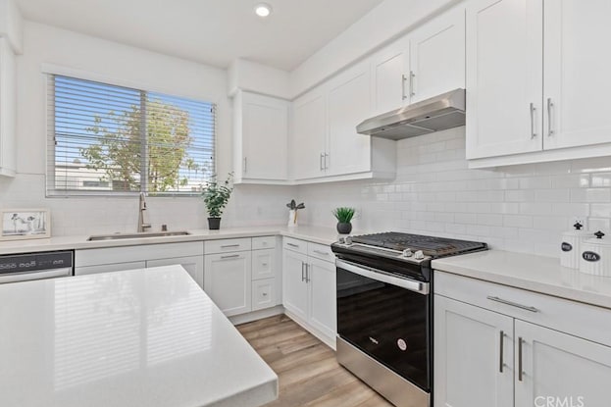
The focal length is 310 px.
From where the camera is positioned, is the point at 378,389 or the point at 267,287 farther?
the point at 267,287

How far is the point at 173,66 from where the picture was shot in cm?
326

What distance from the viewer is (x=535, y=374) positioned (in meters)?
1.27

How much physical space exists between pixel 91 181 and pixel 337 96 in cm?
244

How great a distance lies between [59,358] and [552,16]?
88.0 inches

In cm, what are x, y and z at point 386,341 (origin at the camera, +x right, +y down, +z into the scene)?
(49, 83, 186)

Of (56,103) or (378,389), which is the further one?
(56,103)

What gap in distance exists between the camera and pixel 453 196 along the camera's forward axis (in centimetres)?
222

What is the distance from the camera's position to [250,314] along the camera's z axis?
10.2ft

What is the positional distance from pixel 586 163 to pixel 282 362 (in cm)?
228

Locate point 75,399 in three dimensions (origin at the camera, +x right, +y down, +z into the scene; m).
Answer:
(-0.39, 0.33, 0.53)

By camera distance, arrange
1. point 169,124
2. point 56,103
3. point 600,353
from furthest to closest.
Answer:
point 169,124
point 56,103
point 600,353

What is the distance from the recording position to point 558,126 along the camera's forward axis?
1448mm

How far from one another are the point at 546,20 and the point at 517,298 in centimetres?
133

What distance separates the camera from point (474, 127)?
70.5 inches

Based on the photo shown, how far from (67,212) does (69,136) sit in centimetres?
69

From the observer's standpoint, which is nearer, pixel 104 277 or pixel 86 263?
pixel 104 277

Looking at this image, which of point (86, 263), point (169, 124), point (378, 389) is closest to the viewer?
point (378, 389)

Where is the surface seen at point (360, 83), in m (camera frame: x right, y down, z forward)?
(0.47, -1.01, 2.59)

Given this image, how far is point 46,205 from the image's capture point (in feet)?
8.82

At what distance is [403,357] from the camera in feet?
5.76

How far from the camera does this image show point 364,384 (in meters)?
2.04

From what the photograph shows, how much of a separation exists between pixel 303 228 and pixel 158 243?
56.4 inches
